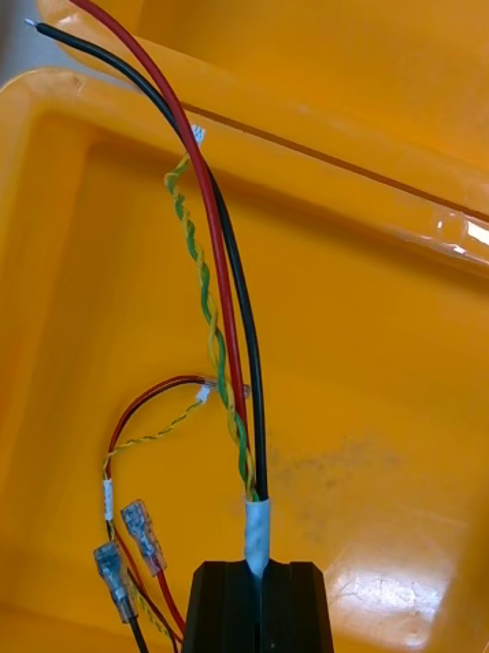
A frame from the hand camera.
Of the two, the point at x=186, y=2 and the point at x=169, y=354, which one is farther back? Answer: the point at x=169, y=354
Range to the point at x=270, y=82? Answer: 24.4cm
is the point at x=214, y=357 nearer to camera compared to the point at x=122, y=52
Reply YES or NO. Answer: NO
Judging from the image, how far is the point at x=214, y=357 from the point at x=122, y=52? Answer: 14.4cm
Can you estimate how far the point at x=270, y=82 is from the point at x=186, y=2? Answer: 5.0cm
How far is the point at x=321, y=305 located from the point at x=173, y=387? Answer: 8.6cm
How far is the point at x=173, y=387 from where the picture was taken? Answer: 28.0cm
